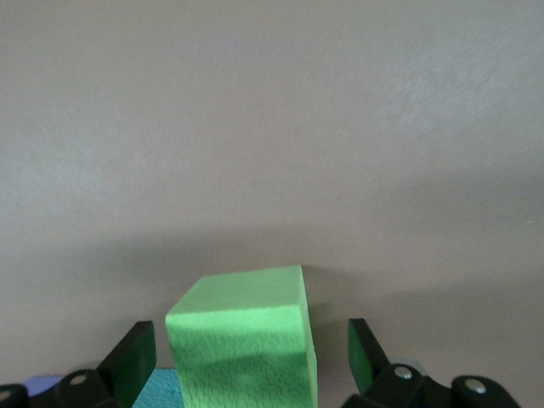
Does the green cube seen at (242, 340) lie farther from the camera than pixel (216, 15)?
No.
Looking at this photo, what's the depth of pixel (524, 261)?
About 17.6 cm.
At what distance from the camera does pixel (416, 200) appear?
About 17.9 cm.
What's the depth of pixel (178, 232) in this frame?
About 19.6 cm.
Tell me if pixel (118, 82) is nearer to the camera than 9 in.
Yes.
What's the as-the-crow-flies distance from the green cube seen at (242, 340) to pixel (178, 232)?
About 9.0 cm.
